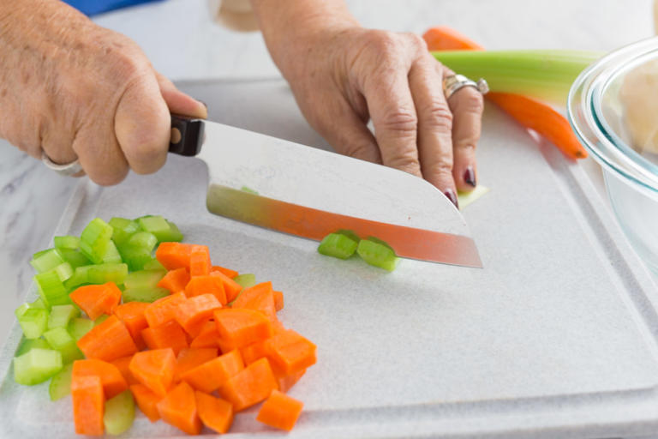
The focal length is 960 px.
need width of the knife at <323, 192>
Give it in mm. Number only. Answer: 51
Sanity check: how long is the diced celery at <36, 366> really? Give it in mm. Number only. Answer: 25
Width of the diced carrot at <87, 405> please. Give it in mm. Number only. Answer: 15
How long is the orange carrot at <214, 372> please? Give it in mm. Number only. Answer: 28
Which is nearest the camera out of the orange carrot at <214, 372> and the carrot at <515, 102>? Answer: orange carrot
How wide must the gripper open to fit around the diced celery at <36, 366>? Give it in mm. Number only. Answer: 17
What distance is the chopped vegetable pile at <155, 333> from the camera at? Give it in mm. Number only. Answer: 486
